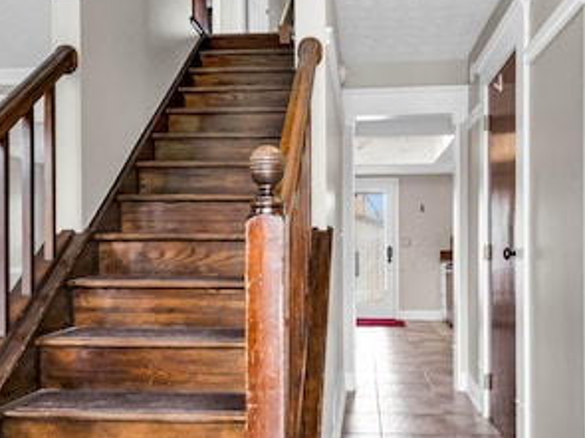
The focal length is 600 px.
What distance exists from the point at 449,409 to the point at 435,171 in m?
5.29

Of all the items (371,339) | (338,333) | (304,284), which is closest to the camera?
(304,284)

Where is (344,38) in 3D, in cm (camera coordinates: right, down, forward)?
(35, -118, 401)

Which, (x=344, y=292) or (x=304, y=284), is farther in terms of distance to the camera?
(x=344, y=292)

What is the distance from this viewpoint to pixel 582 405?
2.06m

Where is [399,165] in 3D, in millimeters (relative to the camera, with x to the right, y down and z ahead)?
(1539, -745, 8562)

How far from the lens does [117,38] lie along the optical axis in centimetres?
272

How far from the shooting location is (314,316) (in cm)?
194

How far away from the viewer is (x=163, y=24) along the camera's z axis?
3313 mm

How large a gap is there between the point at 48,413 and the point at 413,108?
349cm

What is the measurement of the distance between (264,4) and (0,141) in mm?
4572

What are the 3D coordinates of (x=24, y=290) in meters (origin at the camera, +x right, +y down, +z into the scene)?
(-0.92, 0.25, 2.09)

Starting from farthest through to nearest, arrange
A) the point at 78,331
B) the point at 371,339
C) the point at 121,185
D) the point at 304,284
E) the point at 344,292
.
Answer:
the point at 371,339 → the point at 344,292 → the point at 121,185 → the point at 78,331 → the point at 304,284

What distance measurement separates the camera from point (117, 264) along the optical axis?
2434 mm

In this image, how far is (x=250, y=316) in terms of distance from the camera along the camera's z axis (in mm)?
1178

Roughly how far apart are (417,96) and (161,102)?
2078 millimetres

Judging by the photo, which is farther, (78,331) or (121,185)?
(121,185)

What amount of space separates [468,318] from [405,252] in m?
4.70

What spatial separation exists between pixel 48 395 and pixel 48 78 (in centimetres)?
109

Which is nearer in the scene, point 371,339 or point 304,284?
point 304,284

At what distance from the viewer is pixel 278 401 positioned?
3.80 feet

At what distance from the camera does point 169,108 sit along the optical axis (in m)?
3.30

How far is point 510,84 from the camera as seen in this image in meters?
3.15
